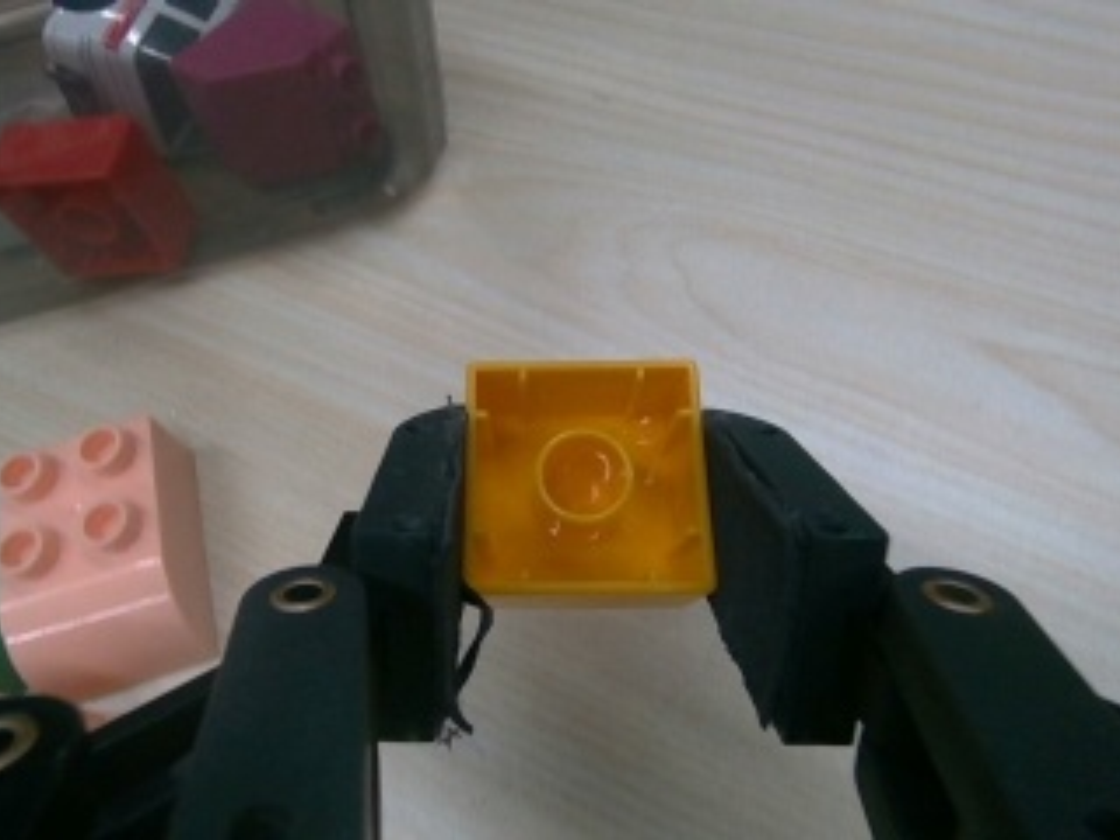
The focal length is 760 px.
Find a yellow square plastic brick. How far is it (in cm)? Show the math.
Location: (586, 481)
Opposite edges: (588, 365), (588, 603)
Apparent size = 603 - 365 = 238 px
True size ~ 3.2 cm
Depth = focal length * true size / apparent size = 760 * 3.2 / 238 = 10.2 cm
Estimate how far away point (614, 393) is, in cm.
10.7
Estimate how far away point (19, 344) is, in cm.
18.9
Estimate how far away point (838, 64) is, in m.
0.205
